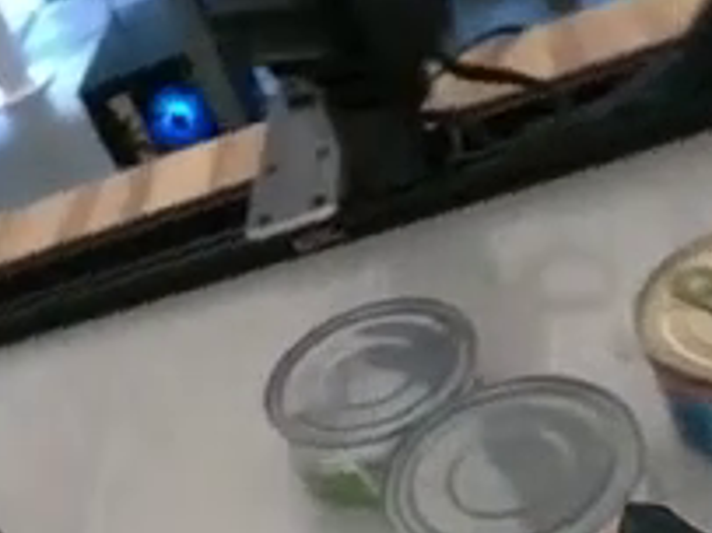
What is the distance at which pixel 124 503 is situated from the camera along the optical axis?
0.479 metres

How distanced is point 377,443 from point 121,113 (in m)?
1.850

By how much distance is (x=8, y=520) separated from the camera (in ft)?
1.622

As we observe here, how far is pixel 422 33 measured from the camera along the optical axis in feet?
1.807

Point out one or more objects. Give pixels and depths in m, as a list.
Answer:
- loose tins (510, 489): 0.363 m

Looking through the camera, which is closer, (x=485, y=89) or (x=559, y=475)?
(x=559, y=475)

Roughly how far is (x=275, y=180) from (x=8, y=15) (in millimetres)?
3705

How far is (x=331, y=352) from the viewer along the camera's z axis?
17.97 inches

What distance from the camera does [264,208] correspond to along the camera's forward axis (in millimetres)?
612

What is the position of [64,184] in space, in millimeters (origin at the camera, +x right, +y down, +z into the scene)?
(-808, -227, 3089)

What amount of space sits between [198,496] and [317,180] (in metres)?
0.210

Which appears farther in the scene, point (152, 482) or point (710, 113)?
point (710, 113)

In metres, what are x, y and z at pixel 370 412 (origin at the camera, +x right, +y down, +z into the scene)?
(0.004, 0.054, 0.421)

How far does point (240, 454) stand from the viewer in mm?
479

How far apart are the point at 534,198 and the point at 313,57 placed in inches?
4.90

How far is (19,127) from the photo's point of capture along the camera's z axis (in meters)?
3.609

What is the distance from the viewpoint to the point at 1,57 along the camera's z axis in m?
3.726
